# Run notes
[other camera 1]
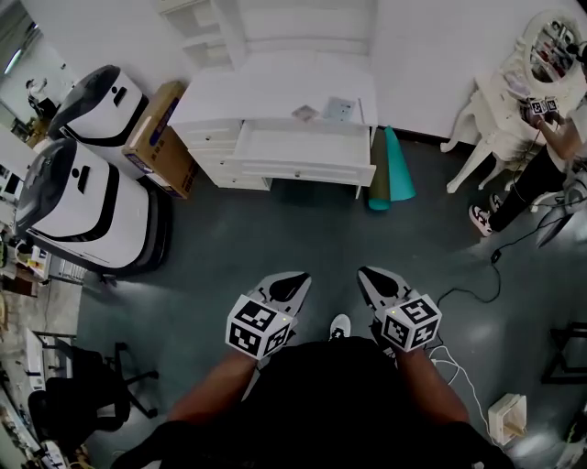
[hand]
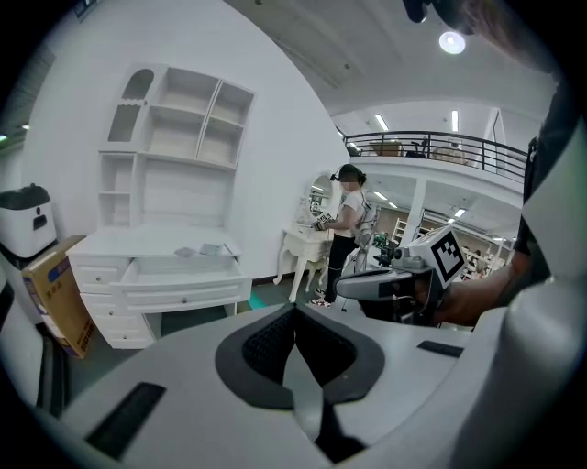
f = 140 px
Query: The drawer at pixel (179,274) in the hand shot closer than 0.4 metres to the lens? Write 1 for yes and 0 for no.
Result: 0
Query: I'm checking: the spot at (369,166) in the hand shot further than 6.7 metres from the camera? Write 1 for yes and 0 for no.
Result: 0
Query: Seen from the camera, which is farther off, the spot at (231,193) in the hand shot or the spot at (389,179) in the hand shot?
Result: the spot at (389,179) in the hand shot
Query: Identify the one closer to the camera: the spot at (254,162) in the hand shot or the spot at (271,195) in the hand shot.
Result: the spot at (254,162) in the hand shot
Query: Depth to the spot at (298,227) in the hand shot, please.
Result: 1.68 metres
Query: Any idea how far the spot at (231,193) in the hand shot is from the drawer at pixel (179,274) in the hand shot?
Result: 0.68 metres
